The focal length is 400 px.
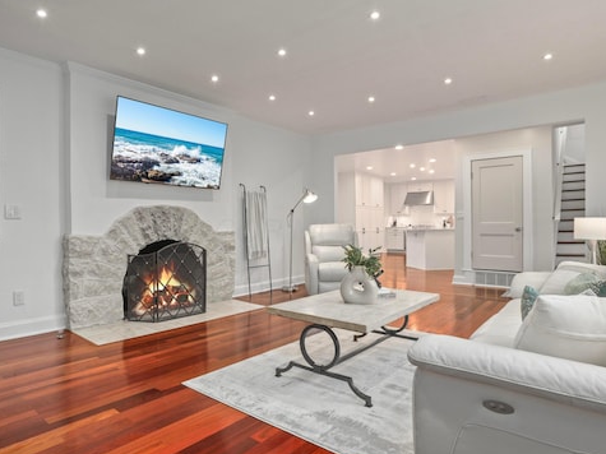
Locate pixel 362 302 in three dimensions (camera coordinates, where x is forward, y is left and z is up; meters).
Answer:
(2.96, -0.43, -0.56)

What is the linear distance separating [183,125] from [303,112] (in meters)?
1.83

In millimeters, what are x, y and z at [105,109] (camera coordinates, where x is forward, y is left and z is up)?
(4090, 2099, 1250)

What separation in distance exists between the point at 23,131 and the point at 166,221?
1654 mm

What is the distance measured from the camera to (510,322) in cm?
245

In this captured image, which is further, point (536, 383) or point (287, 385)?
point (287, 385)

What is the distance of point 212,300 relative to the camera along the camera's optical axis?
5.13 meters

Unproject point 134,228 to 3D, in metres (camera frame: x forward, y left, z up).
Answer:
(4.28, 1.87, -0.02)

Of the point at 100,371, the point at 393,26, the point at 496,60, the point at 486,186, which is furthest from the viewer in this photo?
the point at 486,186

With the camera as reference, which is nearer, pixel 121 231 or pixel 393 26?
pixel 393 26

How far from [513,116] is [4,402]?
601 cm

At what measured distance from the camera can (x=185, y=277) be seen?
4.70 meters

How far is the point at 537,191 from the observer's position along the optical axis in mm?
6491

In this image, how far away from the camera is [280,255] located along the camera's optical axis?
6.56 m

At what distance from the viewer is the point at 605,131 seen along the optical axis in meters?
4.86

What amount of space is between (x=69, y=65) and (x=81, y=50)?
357 mm

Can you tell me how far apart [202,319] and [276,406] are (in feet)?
7.34

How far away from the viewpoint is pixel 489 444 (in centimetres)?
136

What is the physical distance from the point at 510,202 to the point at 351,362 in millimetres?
4901

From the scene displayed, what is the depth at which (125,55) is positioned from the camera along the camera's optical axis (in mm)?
3664

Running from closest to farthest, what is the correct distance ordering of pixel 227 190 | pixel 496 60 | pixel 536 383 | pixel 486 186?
1. pixel 536 383
2. pixel 496 60
3. pixel 227 190
4. pixel 486 186

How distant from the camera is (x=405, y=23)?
10.7 ft

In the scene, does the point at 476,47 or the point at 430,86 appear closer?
the point at 476,47
